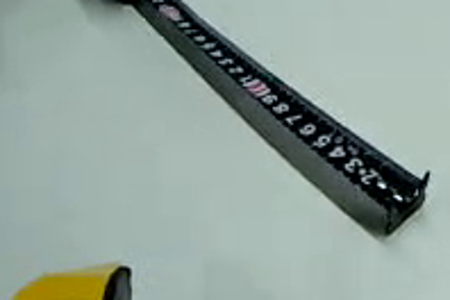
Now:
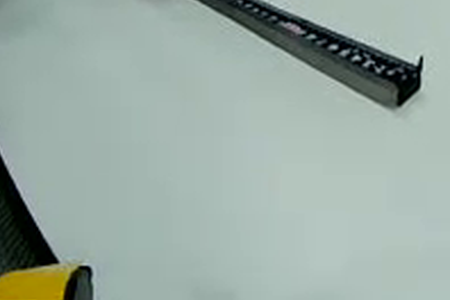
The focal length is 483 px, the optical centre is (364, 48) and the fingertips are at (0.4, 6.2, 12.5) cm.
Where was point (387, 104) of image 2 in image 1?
[374, 229]
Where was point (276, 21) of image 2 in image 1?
[240, 69]
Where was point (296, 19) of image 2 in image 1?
[266, 68]
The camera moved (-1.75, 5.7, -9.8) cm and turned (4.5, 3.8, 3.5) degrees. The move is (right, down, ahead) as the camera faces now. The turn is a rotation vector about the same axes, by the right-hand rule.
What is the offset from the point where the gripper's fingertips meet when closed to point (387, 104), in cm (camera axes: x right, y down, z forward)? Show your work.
In image 1: (374, 229)
Lens distortion: significant, but it mostly cancels in the depth
With the camera's turn undone = (374, 229) rotated by (-4.5, -3.8, -3.5) degrees = (354, 274)
Parallax in y = 274 - 104 = 170 px
Pixels from centre = 274 - 48 = 226 px
Depth = (focal length × move down - pixels from centre × move ahead) / parallax = (483 × 5.7 - 226 × (-9.8)) / 170 = (2753.1 - (-2214.8)) / 170 = 4967.9 / 170 = 29.2 cm
Right of the camera = (x - centre x) × depth / focal length = (387 - 364) × 29.2 / 483 = 1.4 cm
Down from the camera = (y - centre y) × depth / focal length = (104 - 48) × 29.2 / 483 = 3.4 cm
Offset = (right, down, depth) - fingertips = (1.4, 3.4, 29.2) - (0.4, 6.2, 12.5) = (1.0, -2.8, 16.7) cm
If I closed now, would that point be between the fingertips? no
